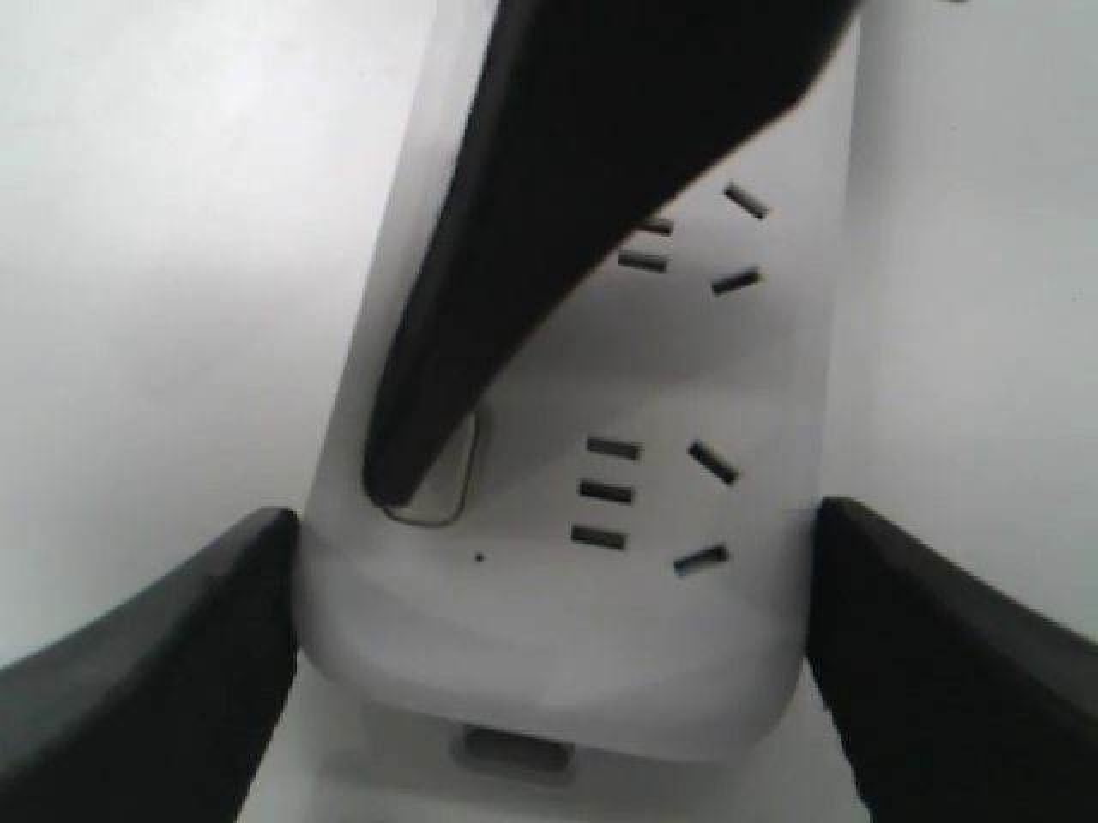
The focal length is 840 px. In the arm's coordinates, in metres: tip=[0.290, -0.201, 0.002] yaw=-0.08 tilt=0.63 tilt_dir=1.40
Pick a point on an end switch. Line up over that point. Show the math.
End switch: at (455, 494)
Where the gripper would land: (557, 598)
Offset right in the picture ≈ -0.014 m
Offset up in the picture ≈ 0.013 m
Picture right, in the arm's axes = (cos(yaw), sin(yaw)) = (cos(-0.08), sin(-0.08)) = (0.997, -0.080)
Picture up, in the arm's axes = (-sin(yaw), cos(yaw)) = (0.080, 0.997)
Move = offset right * picture right + offset up * picture up = -0.014 * (0.997, -0.080) + 0.013 * (0.080, 0.997) = (-0.013, 0.014) m
New position = tip + move = (0.290, -0.201) + (-0.013, 0.014) = (0.277, -0.187) m
Length of the move = sqrt((-0.013)^2 + 0.014^2) = 0.019 m
Lined up already (within 0.02 m)? 0.019 < 0.02, so yes
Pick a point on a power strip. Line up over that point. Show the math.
Power strip: at (687, 636)
Where the gripper would land: (557, 598)
Offset right in the picture ≈ 0.016 m
Offset up in the picture ≈ -0.005 m
Picture right, in the arm's axes = (cos(yaw), sin(yaw)) = (cos(-0.08), sin(-0.08)) = (0.997, -0.080)
Picture up, in the arm's axes = (-sin(yaw), cos(yaw)) = (0.080, 0.997)
Move = offset right * picture right + offset up * picture up = 0.016 * (0.997, -0.080) + (-0.005) * (0.080, 0.997) = (0.016, -0.006) m
New position = tip + move = (0.290, -0.201) + (0.016, -0.006) = (0.306, -0.207) m
Length of the move = sqrt(0.016^2 + (-0.006)^2) = 0.017 m
Lined up already (within 0.02 m)? 0.017 < 0.02, so yes
